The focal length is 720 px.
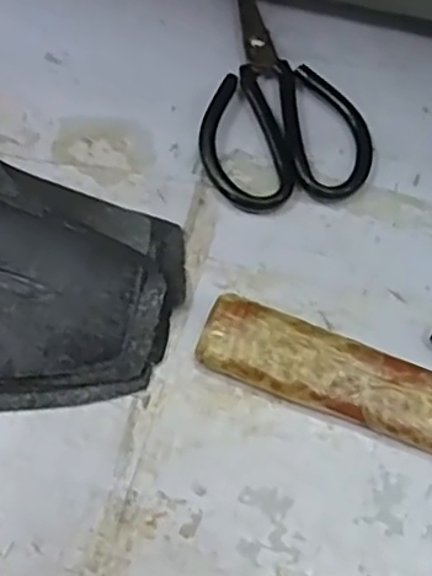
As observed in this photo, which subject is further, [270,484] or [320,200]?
[320,200]

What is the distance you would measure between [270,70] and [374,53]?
3.13 inches

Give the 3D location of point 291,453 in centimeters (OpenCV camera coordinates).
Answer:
(3.7, 8.0, 35.8)

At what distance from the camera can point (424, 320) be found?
1.273 feet

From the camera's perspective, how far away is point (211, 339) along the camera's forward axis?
14.42 inches

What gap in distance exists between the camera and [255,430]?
36.3 cm

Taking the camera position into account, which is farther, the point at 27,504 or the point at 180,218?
the point at 180,218

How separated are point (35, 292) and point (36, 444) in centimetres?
7.5

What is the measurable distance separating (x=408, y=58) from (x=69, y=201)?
241mm

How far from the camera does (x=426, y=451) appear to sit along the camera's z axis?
35.0cm

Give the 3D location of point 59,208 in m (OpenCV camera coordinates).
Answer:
(-0.088, -0.045, 0.408)

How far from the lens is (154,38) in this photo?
1.507 feet

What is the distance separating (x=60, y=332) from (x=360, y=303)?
0.518 feet

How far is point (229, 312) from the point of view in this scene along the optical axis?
371 millimetres

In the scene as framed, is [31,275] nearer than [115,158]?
Yes

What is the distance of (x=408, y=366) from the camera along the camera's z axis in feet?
1.179

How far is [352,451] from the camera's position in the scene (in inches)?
14.08

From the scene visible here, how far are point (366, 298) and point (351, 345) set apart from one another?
39 millimetres

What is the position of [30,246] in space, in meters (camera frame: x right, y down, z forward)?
(-0.098, -0.022, 0.382)

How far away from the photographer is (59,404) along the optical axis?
365 mm

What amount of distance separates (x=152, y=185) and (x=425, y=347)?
17.8 cm
